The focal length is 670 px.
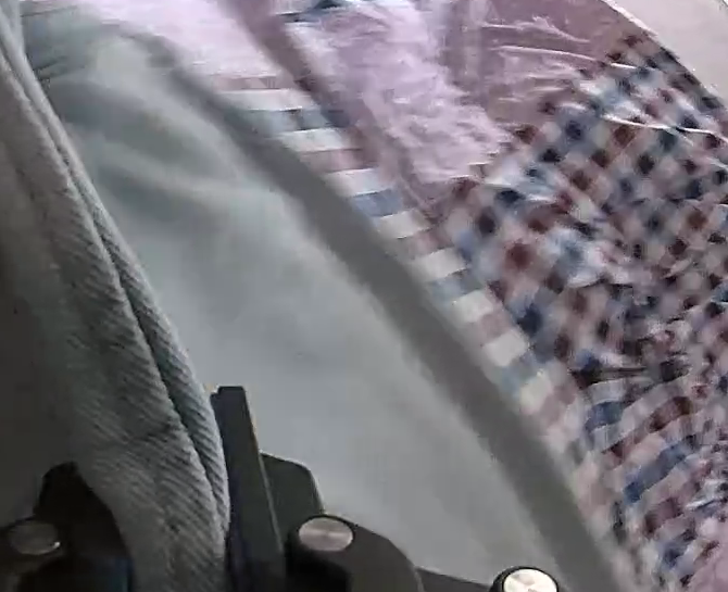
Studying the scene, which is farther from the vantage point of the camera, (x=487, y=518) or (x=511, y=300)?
(x=511, y=300)

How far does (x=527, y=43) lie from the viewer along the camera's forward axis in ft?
2.758

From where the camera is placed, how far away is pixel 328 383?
0.398 metres

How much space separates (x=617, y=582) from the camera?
47.3 cm

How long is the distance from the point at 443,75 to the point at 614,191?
0.262 meters

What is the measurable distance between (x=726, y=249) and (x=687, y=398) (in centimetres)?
23.8

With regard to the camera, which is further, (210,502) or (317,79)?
(317,79)

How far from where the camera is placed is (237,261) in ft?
1.245

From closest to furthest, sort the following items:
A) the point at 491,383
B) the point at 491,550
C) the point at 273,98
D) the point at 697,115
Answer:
the point at 491,550
the point at 491,383
the point at 273,98
the point at 697,115

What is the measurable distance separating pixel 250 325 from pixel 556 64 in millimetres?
655

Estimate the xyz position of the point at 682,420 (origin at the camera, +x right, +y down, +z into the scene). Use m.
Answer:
(0.391, 0.151, 0.732)

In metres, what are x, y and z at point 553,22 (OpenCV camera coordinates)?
(0.285, -0.366, 0.863)

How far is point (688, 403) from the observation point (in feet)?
2.413

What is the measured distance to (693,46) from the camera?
1.169m

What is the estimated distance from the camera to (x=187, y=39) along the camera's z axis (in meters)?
0.550

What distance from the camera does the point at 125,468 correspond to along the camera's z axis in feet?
0.274

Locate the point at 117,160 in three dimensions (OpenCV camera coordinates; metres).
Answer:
(-0.129, -0.072, 0.334)

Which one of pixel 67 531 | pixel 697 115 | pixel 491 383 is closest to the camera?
pixel 67 531

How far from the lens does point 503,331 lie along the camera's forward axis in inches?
25.40

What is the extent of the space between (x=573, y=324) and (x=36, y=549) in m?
0.686

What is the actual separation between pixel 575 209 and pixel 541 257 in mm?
105

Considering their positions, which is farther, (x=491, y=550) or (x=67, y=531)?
(x=491, y=550)

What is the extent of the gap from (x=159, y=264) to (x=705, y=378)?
72.6 cm
